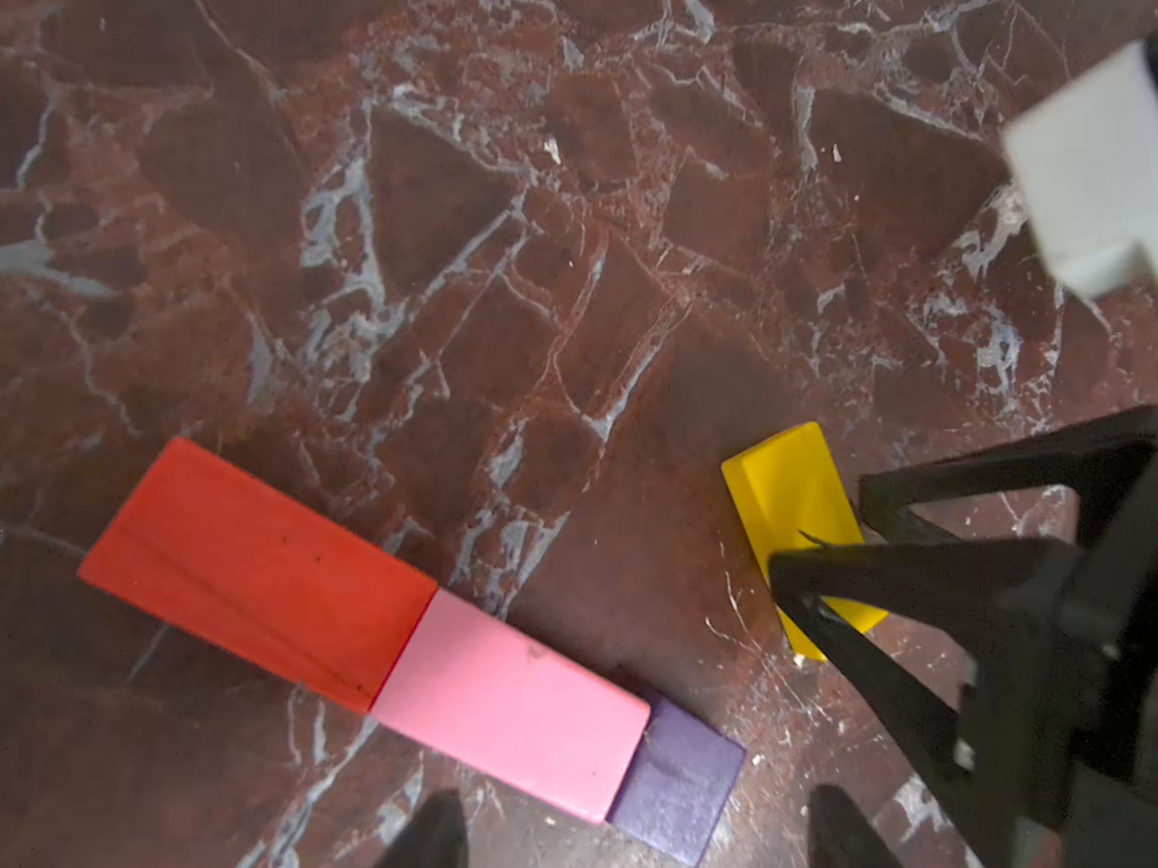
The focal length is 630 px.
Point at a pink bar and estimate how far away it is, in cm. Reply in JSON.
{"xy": [483, 695], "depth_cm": 14.3}
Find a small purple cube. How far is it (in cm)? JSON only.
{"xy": [670, 801], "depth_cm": 15.7}
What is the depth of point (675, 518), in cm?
18.2
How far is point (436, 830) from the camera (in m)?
0.085
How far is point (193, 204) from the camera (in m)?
0.144
